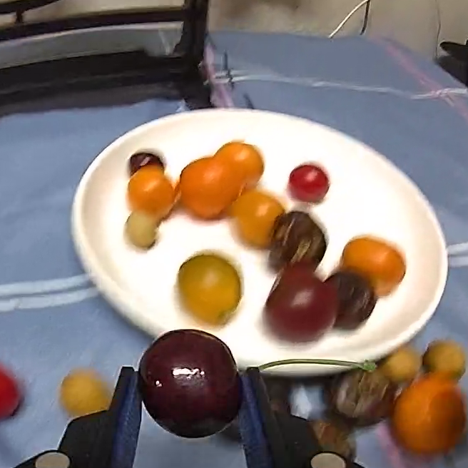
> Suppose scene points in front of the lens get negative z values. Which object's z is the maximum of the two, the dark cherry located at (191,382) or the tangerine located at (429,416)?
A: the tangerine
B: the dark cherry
B
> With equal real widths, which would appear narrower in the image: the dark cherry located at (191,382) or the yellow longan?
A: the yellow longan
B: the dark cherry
A
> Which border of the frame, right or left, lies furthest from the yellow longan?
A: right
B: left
A
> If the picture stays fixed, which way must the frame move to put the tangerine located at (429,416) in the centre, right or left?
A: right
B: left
A
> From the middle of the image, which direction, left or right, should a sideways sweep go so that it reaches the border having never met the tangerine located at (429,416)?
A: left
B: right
A
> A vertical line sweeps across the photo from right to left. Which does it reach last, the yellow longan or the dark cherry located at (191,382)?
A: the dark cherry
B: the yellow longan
B
